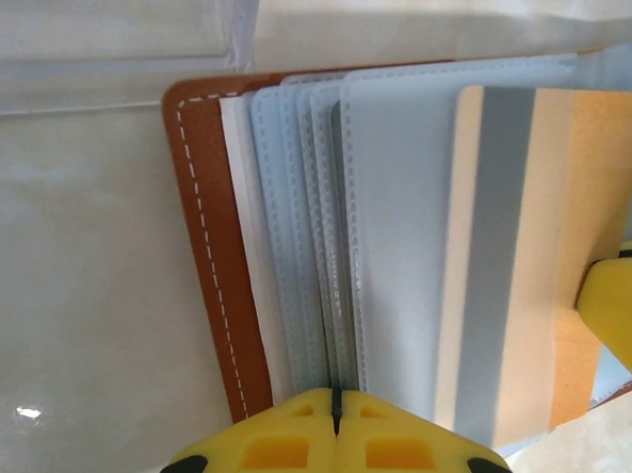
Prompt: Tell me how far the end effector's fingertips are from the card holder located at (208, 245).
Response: roughly 4.6 cm

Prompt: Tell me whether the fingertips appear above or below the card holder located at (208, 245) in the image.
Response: below

